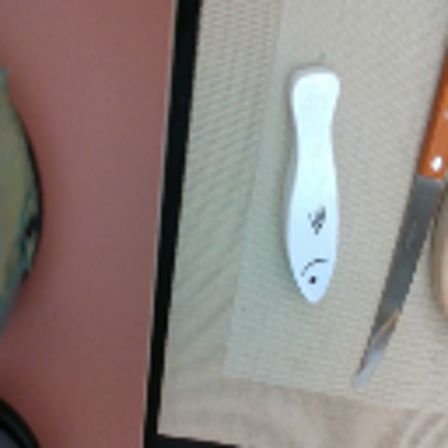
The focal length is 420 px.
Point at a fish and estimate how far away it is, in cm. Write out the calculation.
Position in the image: (313, 183)
Edges: (288, 185), (334, 185)
Apparent span = 334 − 288 = 46 px
Physical span ≈ 2.8 cm
Depth = focal length × physical span ÷ apparent span = 420 × 2.8 ÷ 46 = 25.6 cm
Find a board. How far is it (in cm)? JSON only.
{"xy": [264, 211], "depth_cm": 27.8}
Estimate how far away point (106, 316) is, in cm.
23.3
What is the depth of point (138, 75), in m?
0.20
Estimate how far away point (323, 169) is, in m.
0.26
